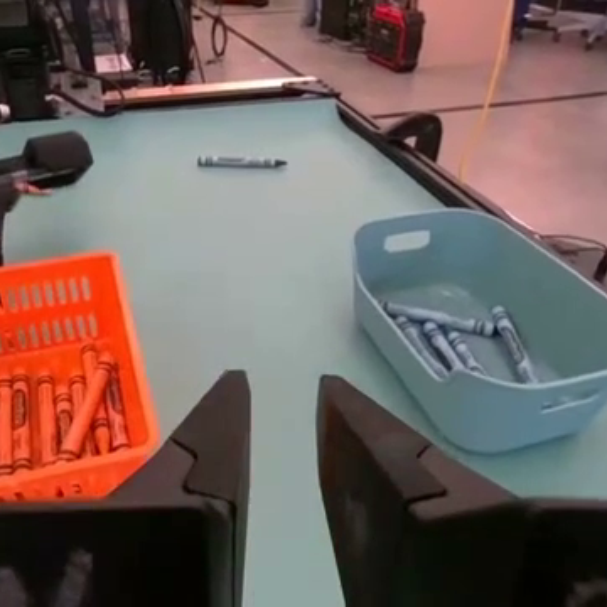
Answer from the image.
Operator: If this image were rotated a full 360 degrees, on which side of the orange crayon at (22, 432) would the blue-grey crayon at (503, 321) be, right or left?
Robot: right
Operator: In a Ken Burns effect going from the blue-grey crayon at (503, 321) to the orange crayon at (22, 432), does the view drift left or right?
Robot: left
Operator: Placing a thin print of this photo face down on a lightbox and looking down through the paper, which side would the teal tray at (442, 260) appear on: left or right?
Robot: left
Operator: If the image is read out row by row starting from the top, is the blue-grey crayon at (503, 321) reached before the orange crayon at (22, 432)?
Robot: yes
